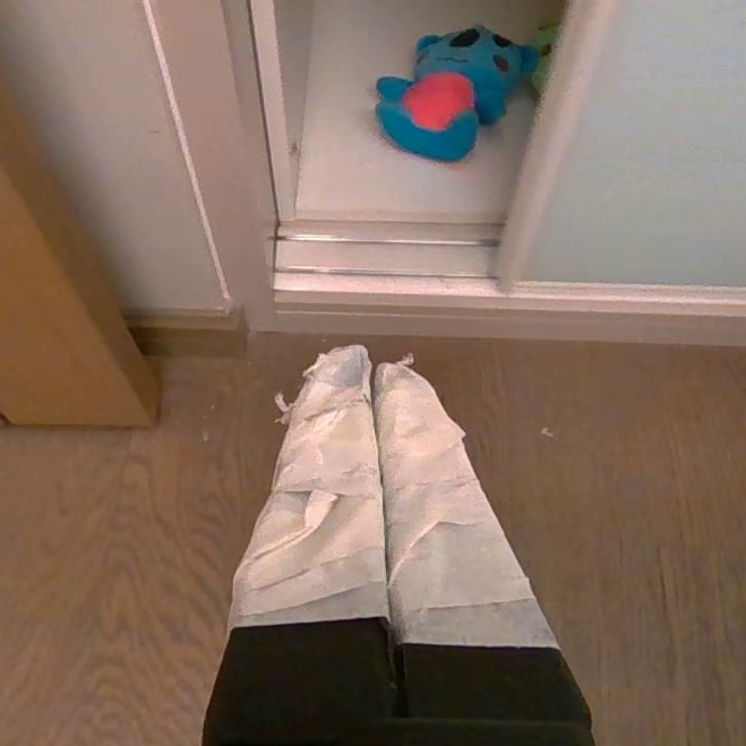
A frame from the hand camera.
Edge to edge, the small blue plush toy spans 16 cm.
The camera is separated from the small blue plush toy by 79 cm.
